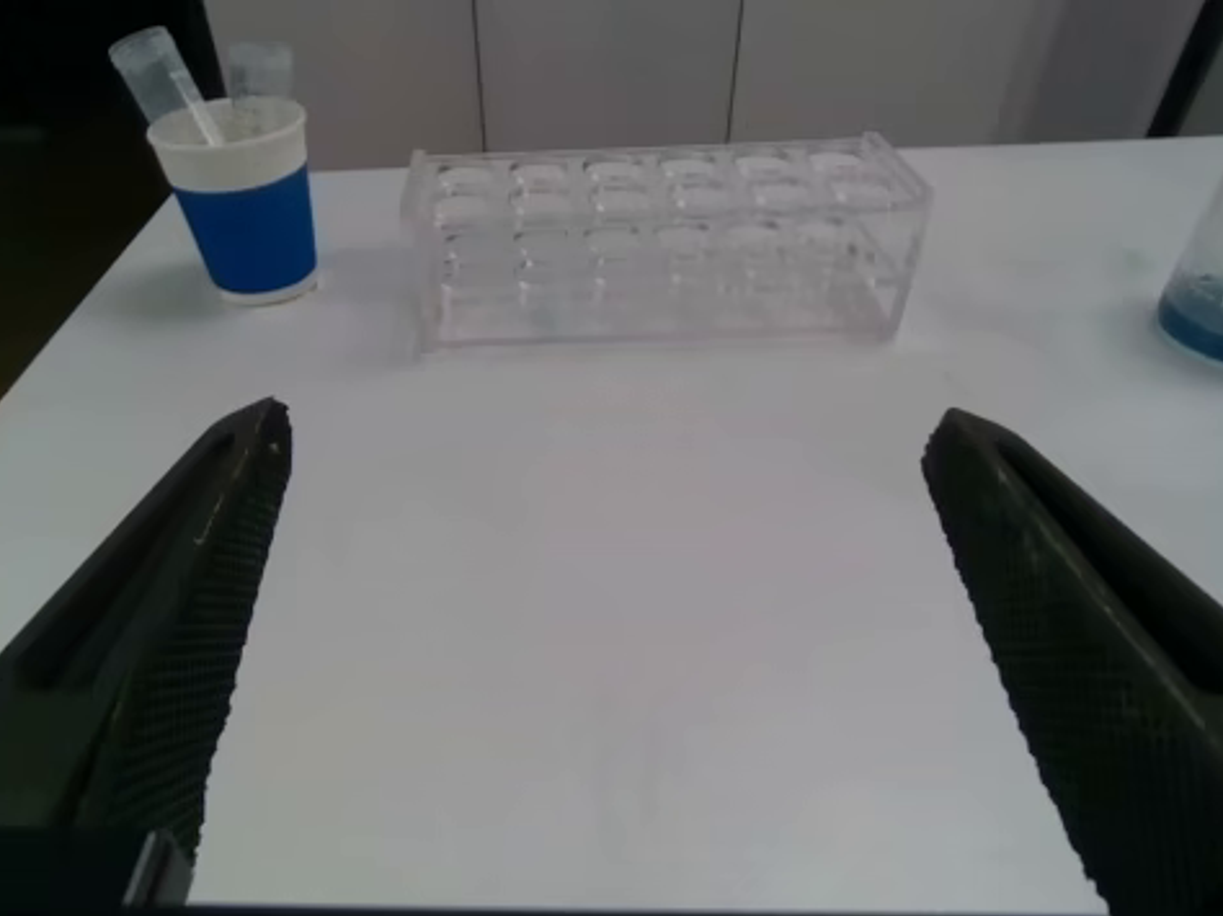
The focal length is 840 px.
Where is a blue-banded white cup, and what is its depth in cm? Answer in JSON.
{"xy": [238, 179], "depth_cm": 40.6}
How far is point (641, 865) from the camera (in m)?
0.226
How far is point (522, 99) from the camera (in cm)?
134.1
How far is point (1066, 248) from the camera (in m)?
0.471
